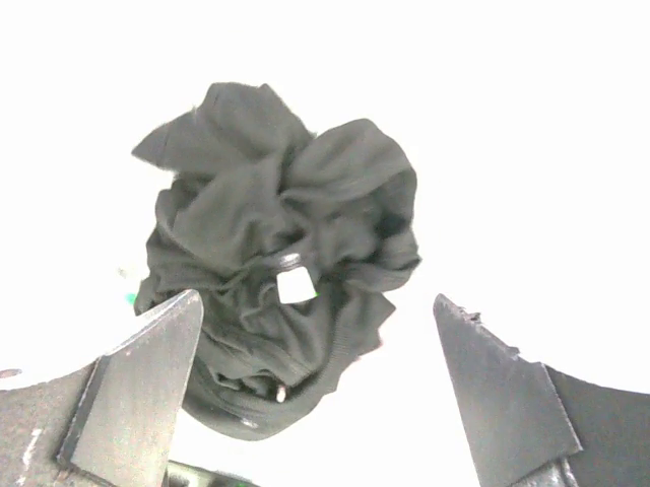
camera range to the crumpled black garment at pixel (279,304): 25.0 cm
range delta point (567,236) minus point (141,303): 14.0 cm
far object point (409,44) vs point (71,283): point (409,44)
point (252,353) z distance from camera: 25.8 cm
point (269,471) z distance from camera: 38.9 cm
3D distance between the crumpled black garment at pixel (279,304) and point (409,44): 30.0 cm
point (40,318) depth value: 36.3 cm
